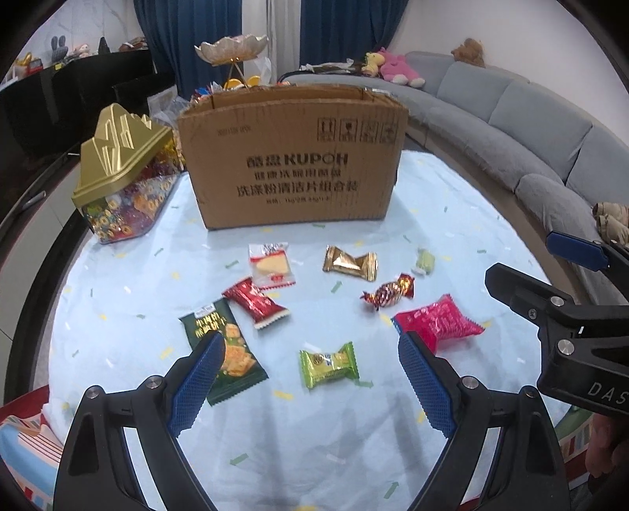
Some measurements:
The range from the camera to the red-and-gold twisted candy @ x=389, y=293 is 21.2 centimeters.
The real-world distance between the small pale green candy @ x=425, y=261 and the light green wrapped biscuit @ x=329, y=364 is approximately 15.8 centimeters.
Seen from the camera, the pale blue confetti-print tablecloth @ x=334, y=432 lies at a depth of 14.8 centimeters.
